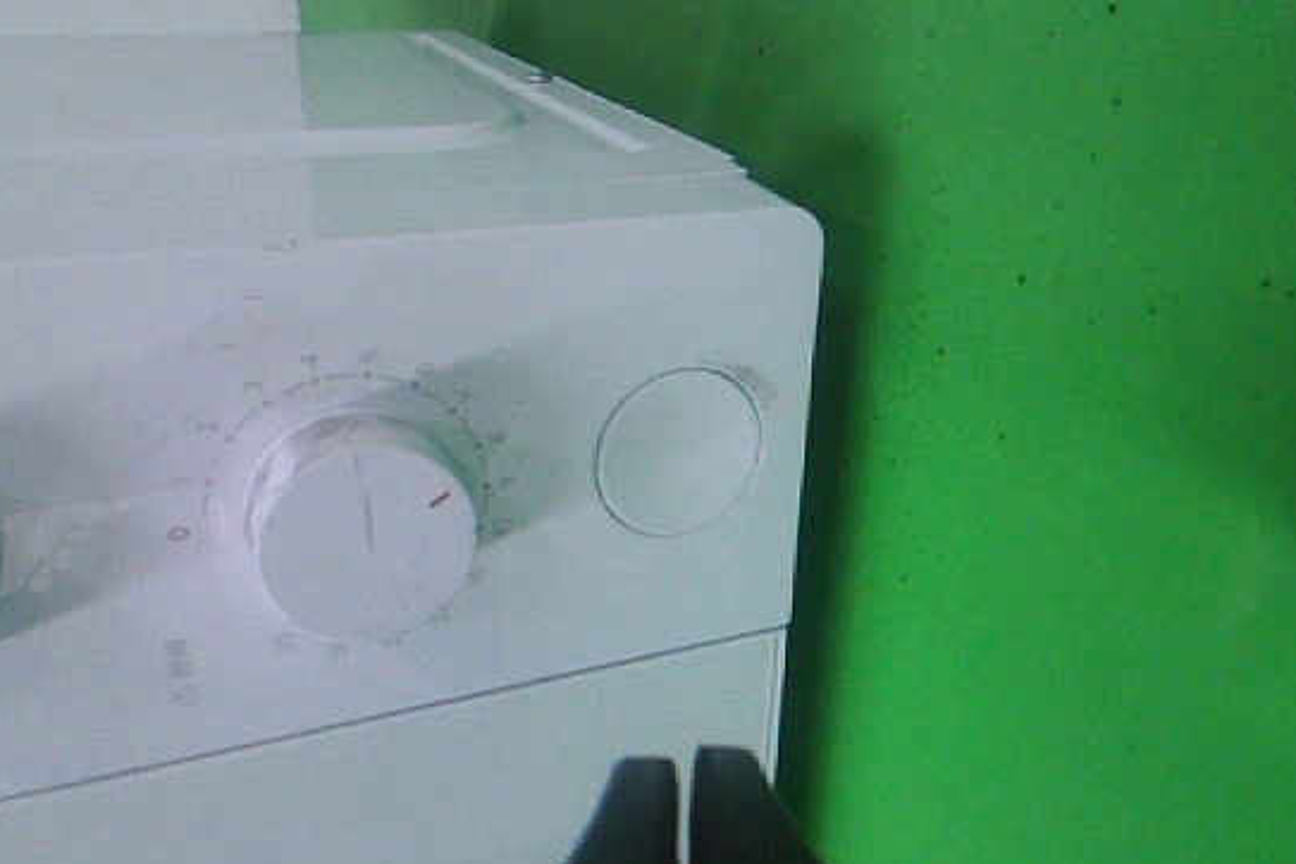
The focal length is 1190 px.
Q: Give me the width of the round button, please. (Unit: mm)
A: My estimate is 36 millimetres.
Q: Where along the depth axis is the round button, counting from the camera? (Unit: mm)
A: Around 231 millimetres.
